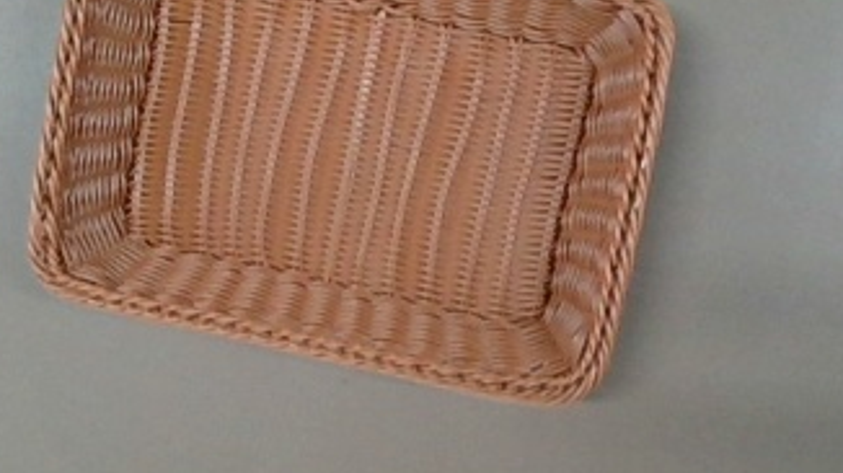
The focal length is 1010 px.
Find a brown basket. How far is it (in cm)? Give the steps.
Pixel: (345, 143)
Edges: (54, 84), (642, 204)
Apparent span = sqrt((642 - 54)**2 + (204 - 84)**2) = 600 px
Physical span ~ 34.3 cm
Distance = focal length * physical span / apparent span = 1010 * 34.3 / 600 = 57.7 cm
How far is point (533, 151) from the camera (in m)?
0.622
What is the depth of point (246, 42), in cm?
62.7
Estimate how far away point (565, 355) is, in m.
0.591
